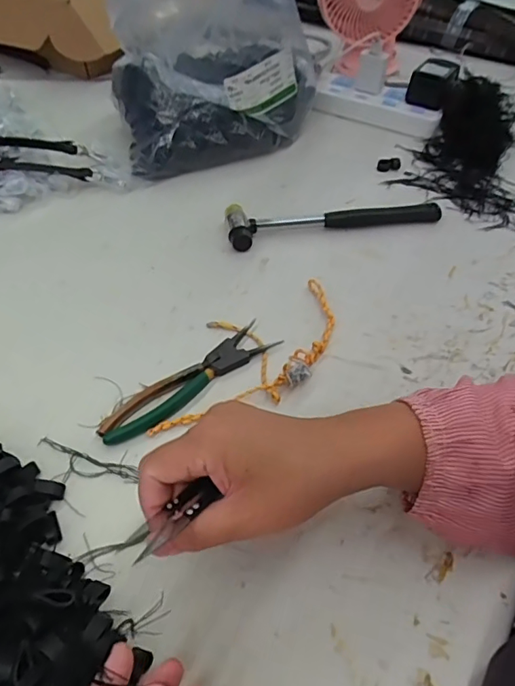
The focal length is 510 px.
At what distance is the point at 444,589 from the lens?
30.8cm

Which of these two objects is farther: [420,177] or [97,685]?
[420,177]

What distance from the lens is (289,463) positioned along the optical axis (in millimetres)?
263

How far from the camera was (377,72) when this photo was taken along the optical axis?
0.734 metres

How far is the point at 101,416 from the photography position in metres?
0.395

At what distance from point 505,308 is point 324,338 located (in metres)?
0.184

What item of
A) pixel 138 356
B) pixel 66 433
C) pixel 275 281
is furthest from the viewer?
pixel 275 281

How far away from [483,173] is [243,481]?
0.572 metres

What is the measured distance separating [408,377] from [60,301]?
0.326 metres

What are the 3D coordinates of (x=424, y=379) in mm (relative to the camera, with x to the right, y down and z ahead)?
(138, 30, 421)

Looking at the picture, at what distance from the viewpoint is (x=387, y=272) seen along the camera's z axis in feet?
1.719

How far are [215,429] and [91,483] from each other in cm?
13.8

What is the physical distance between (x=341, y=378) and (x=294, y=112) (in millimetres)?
404

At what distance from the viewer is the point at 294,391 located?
0.406 m

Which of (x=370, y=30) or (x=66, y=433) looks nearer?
(x=66, y=433)

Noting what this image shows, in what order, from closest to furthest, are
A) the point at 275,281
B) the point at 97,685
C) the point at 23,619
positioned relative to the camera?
the point at 97,685
the point at 23,619
the point at 275,281

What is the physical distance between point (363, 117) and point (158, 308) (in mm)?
467

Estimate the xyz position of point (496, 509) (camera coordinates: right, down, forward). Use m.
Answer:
(0.135, 0.094, 0.286)

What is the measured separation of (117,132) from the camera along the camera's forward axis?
2.174 feet

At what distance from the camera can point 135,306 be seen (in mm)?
484

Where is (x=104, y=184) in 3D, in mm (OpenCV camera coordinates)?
(-184, -192, 616)

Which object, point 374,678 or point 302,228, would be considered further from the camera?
point 302,228

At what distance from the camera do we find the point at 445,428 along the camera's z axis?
28.7 centimetres
